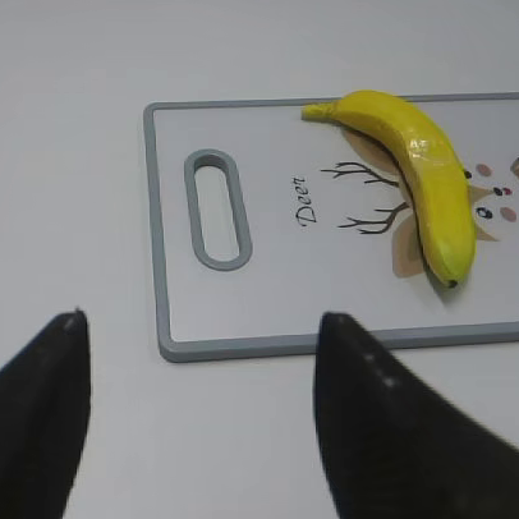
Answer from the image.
Operator: My fingers vs the board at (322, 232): how far apart, left to right (m)?
Robot: From here, 0.089 metres right.
Operator: Give the along-axis distance from the fingertip plane to the board. [m]
Robot: About 0.301 metres along the axis.
Operator: what sideways move puts the gripper in line with the banana (m)?
Robot: I'd say 0.161 metres right.
Operator: How far is the banana beyond where the jaws currently end, along the gripper axis (m)?
Robot: 0.325 metres forward.
